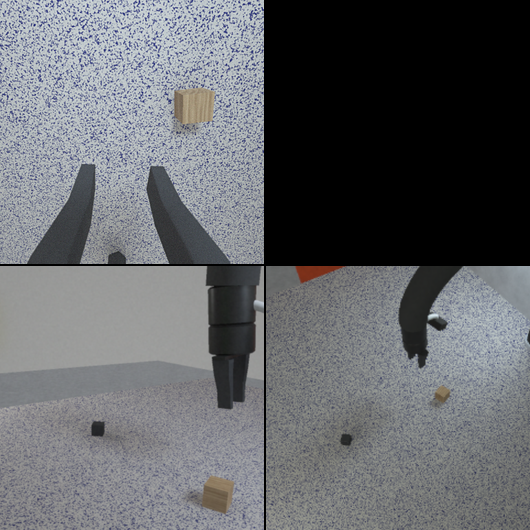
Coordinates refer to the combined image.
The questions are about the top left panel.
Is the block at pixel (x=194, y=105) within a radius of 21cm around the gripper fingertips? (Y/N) Y
